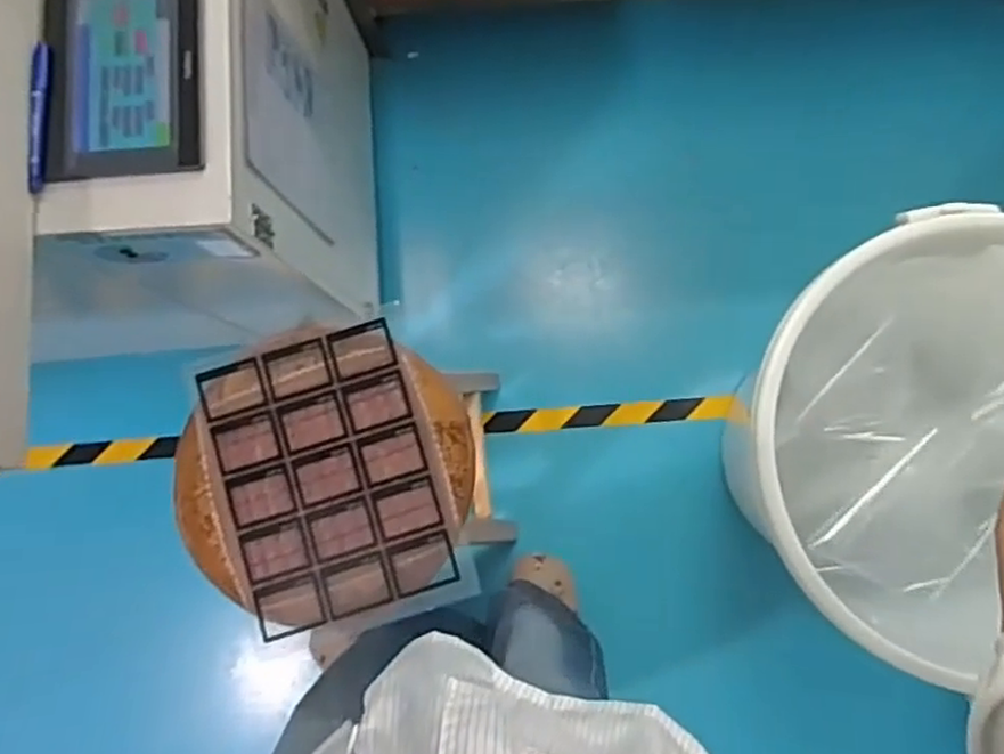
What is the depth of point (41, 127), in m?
0.712
